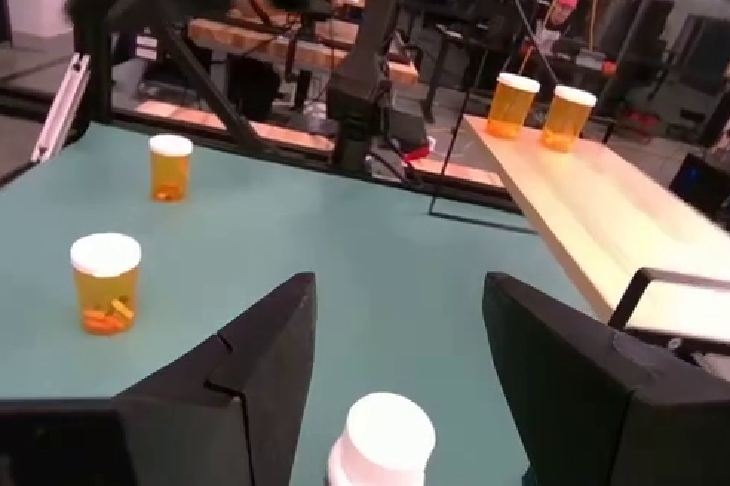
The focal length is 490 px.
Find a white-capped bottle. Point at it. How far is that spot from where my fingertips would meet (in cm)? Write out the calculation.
Where the fingertips would meet: at (414, 300), depth ≈ 10.9 cm
White-capped bottle: at (382, 439), depth ≈ 23.5 cm
Forward = object depth - fingertip depth = 23.5 - 10.9 = 12.6 cm
Right of the fingertips ≈ -0.3 cm
Down from the fingertips ≈ 8.9 cm
Distance = √(forward² + right² + down²) = √(12.6² + (-0.3)² + 8.9²) = 15.4 cm
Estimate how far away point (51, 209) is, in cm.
49.5
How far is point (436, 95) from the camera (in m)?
4.233
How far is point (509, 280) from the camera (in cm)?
10.0
